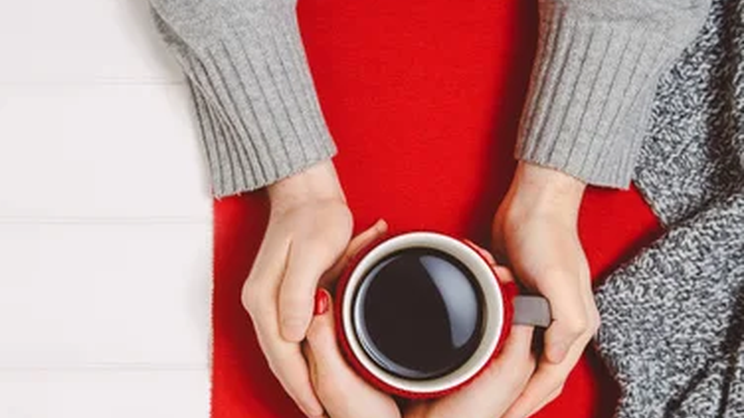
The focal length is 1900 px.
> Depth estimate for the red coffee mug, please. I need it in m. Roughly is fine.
1.04
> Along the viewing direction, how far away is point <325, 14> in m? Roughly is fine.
1.19
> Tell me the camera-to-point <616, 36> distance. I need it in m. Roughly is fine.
1.11
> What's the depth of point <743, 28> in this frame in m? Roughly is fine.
1.13
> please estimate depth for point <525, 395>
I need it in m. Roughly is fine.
1.10
